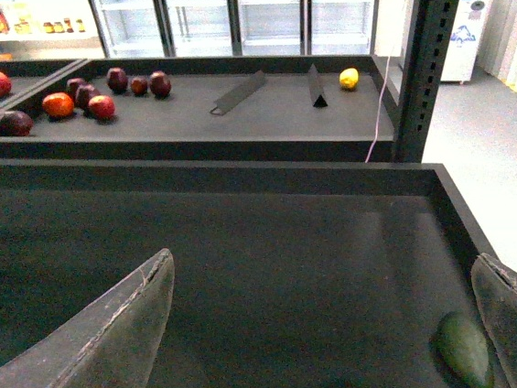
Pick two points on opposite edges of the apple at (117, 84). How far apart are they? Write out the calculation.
Physical size ≈ 9.5 cm
Edge pixels: (117, 68), (117, 93)
Size in pixels = 93 - 68 = 25 px
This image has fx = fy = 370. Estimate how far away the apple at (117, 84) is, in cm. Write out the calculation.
Depth = focal length × physical size / size in pixels = 370 × 9.5 / 25 = 140.6 cm
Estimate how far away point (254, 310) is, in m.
0.563
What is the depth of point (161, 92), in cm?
133.2
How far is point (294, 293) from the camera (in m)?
0.591
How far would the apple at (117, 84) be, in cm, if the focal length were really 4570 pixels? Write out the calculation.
Depth = focal length × physical size / size in pixels = 4570 × 9.5 / 25 = 1736.6 cm
